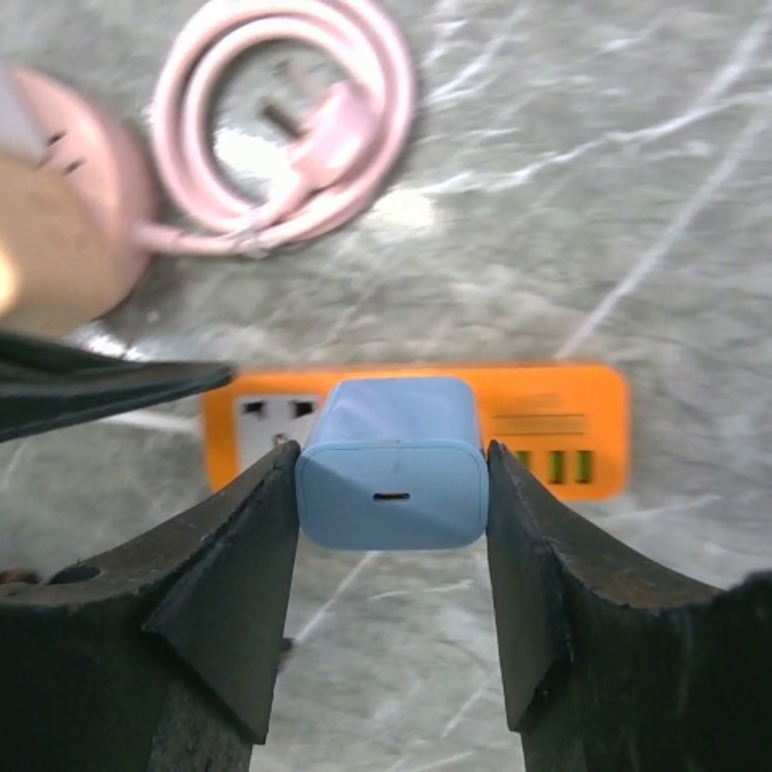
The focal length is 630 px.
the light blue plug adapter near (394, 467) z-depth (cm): 13.7
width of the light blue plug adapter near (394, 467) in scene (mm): 41
